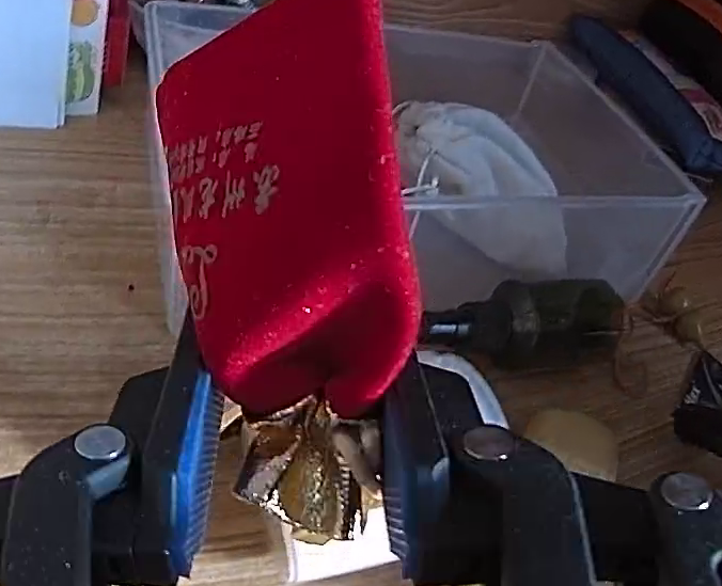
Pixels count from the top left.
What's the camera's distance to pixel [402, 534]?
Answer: 77 mm.
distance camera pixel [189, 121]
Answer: 94 mm.
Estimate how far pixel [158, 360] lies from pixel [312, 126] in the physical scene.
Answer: 179 mm.
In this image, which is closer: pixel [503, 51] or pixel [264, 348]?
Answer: Pixel [264, 348].
